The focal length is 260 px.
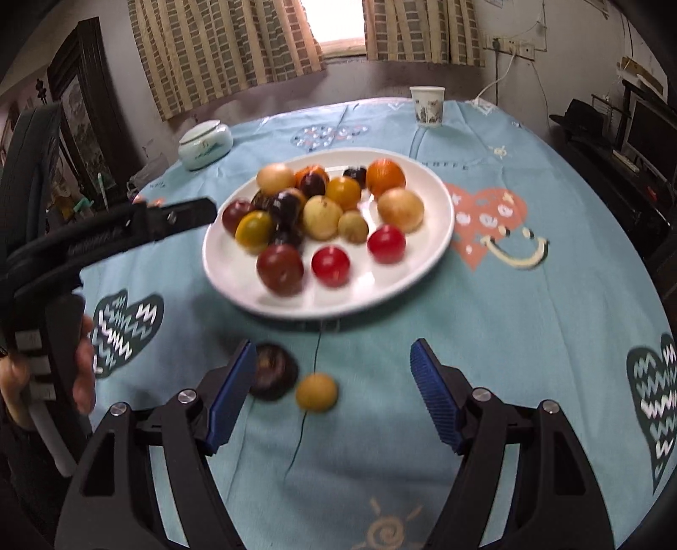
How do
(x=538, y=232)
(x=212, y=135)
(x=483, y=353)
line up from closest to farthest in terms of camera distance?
(x=483, y=353), (x=538, y=232), (x=212, y=135)

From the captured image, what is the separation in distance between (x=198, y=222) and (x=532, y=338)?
25.0 centimetres

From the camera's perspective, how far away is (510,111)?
0.803 m

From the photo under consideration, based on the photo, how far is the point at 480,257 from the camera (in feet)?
0.705

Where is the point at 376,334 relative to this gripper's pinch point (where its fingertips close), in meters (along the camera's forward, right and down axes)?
(0.060, 0.030, 0.006)

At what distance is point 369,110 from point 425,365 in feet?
2.036

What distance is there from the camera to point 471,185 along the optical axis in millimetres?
283

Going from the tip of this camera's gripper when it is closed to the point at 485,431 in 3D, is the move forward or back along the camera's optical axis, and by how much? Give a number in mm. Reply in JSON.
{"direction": "back", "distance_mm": 74}

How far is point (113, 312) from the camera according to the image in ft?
0.829

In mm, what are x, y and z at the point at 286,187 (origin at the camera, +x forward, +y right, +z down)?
(267, -53, -97)

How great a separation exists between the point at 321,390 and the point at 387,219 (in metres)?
0.160

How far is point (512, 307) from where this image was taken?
17.6 cm

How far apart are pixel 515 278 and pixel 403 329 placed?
11.6 cm

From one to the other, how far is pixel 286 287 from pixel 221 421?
5.51 inches

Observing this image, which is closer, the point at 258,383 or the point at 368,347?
the point at 258,383

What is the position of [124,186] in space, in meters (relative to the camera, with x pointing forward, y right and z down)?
(1.176, -1.342, -0.576)

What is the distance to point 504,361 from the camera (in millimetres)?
152

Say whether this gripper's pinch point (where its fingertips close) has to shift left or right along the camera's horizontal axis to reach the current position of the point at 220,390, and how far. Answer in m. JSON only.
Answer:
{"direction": "left", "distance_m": 0.041}

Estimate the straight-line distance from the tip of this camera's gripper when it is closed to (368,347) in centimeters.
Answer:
6.2

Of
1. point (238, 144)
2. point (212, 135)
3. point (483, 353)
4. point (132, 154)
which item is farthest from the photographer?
point (132, 154)

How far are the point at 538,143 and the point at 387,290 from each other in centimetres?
44.9

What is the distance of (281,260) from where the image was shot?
0.198m

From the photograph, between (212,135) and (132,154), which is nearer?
(212,135)

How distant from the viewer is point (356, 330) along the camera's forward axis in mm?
195

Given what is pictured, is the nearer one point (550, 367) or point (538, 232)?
point (550, 367)

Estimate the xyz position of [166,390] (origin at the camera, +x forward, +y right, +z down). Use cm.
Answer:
(17.8, -15.0, 10.0)

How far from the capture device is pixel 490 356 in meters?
0.158
